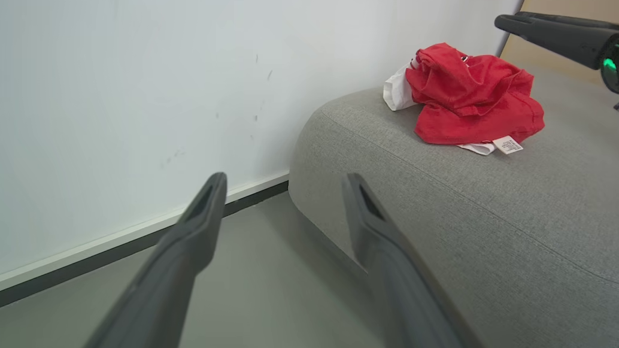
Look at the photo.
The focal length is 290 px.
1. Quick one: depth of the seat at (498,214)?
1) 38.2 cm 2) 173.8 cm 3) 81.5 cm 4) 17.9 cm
1
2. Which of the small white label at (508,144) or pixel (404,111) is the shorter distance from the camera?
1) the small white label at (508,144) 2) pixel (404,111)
1
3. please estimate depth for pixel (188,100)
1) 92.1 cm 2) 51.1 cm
2
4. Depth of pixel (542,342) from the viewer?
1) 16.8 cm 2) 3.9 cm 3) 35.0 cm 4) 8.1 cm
3
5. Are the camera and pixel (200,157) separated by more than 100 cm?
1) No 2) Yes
1
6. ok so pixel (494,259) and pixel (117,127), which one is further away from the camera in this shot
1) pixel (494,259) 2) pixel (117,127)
2
